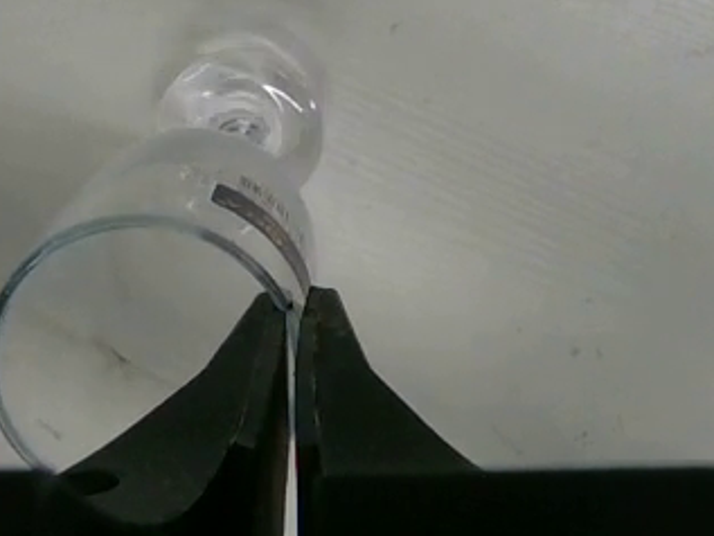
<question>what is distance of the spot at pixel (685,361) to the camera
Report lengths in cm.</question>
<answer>Maybe 41.8 centimeters.</answer>
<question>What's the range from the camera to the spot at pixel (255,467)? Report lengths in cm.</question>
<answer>Roughly 8.0 centimeters.</answer>
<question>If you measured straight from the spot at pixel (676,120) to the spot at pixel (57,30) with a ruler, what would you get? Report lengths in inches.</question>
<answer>Approximately 10.5 inches.</answer>
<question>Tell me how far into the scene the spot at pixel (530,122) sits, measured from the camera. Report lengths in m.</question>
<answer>Its depth is about 0.382 meters.</answer>
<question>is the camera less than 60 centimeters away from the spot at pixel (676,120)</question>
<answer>yes</answer>
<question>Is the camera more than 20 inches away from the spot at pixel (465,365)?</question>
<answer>no</answer>
